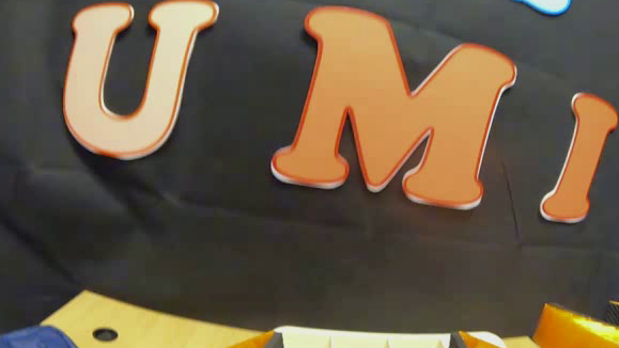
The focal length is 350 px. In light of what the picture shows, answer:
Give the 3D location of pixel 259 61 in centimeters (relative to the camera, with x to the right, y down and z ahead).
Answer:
(-8.6, -20.6, 52.4)

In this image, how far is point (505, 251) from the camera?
565mm

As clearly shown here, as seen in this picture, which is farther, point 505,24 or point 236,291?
point 236,291

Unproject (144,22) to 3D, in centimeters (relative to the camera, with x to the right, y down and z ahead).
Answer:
(-30.5, -30.5, 50.5)

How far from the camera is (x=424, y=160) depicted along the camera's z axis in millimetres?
541

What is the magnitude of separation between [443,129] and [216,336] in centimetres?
63.6

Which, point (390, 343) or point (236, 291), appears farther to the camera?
point (236, 291)

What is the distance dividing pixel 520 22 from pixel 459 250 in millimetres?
506

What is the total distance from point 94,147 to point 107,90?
0.403 feet

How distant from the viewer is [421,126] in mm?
529

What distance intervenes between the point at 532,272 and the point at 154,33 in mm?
901

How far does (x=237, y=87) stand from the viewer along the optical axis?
1.753 ft

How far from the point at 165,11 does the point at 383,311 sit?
76.4cm

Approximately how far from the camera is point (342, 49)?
1.683ft

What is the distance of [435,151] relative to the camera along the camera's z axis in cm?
53.6

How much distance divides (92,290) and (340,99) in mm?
745

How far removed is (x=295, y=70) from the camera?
525 millimetres

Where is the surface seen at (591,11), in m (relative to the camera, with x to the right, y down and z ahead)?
(0.567, -0.415, 0.454)

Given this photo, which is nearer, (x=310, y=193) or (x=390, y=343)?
(x=390, y=343)

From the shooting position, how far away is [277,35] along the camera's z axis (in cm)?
51.3

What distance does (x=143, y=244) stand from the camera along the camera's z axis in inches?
24.43
